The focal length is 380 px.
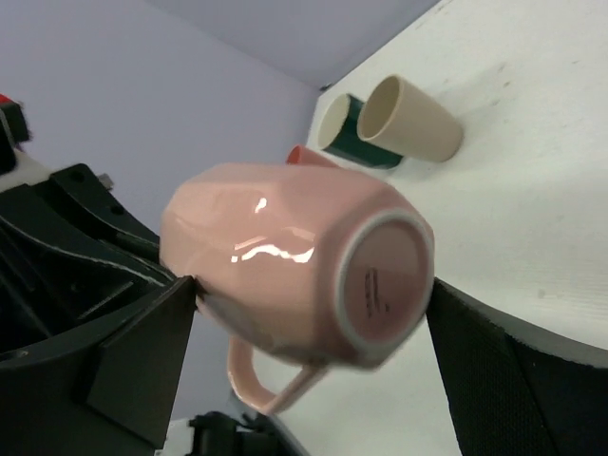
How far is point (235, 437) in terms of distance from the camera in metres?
0.566

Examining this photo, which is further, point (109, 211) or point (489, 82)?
point (489, 82)

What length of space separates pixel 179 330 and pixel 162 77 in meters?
0.837

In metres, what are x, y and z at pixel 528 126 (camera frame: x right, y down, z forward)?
(0.211, -0.104, 0.359)

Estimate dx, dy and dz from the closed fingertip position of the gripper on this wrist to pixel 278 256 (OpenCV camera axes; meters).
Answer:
(-0.009, -0.011, -0.030)

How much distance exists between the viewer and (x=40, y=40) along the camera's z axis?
72.1 cm

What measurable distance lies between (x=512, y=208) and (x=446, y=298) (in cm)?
27.1

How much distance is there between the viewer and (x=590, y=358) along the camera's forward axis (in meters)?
0.067

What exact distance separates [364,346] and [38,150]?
83.6 centimetres

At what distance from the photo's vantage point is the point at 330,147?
0.503 m

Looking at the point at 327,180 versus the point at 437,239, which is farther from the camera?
the point at 437,239

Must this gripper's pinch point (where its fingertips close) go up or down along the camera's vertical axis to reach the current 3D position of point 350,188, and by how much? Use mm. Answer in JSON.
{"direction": "up", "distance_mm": 33}

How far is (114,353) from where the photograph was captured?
0.289ft

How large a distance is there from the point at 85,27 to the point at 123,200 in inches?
14.20

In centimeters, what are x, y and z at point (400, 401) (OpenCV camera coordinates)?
(9.7, 18.2, 40.5)

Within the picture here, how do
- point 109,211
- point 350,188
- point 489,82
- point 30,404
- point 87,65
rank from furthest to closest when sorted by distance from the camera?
point 87,65 > point 489,82 > point 109,211 > point 350,188 > point 30,404

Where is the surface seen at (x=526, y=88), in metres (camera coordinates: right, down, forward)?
(0.217, -0.147, 0.373)

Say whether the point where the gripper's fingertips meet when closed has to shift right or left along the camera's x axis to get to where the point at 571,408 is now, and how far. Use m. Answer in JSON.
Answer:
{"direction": "right", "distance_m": 0.046}

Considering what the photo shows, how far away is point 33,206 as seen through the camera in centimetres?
18.5

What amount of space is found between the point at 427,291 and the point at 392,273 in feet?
0.059

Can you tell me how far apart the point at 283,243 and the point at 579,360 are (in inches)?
3.14

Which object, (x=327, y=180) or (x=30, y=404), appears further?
(x=327, y=180)

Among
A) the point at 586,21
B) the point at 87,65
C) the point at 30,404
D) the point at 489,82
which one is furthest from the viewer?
the point at 87,65

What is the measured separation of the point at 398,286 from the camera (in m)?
0.122

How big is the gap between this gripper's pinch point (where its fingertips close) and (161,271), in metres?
0.072

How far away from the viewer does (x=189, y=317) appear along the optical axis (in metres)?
0.140

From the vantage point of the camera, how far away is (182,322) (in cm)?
13.3
